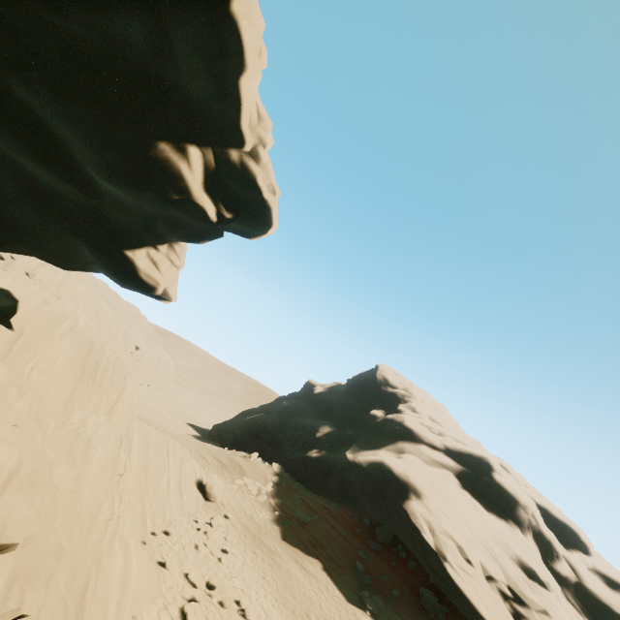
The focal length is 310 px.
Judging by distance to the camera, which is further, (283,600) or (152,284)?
(283,600)

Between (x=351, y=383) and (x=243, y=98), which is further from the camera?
(x=351, y=383)

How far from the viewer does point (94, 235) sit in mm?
9438

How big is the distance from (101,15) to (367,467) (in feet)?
96.8

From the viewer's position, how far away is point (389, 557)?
20.9m

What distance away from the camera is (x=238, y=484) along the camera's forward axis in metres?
25.7

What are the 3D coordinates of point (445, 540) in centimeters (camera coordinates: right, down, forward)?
(849, 1445, 1947)

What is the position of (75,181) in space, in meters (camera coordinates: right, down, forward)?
(-6.02, -3.29, 7.95)

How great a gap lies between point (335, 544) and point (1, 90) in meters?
26.0

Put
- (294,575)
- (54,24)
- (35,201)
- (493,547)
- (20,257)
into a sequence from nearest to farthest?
(54,24) → (35,201) → (294,575) → (493,547) → (20,257)

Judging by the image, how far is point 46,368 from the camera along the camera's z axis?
11.5 meters

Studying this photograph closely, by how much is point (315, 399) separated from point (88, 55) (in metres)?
45.8

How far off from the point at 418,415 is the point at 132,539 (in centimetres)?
3272

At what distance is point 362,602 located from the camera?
16.7 metres

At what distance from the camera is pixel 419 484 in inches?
928

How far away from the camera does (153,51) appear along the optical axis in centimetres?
633

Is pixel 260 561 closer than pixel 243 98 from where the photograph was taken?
No

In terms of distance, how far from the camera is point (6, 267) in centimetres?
1728

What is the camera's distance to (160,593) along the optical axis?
437 inches

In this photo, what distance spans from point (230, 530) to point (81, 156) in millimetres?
20506

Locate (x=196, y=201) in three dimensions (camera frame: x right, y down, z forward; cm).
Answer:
(-323, -306, 879)

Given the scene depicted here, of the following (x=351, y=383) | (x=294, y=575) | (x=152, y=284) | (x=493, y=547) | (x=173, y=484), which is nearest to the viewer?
(x=152, y=284)

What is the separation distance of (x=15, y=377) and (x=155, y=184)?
722 cm
